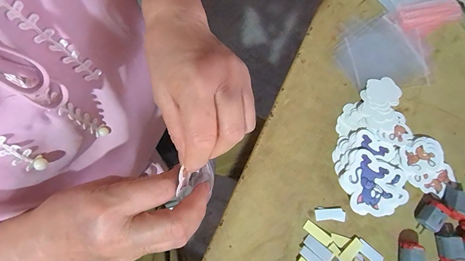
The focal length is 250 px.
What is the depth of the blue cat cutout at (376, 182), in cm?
25.3
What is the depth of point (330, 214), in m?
0.252
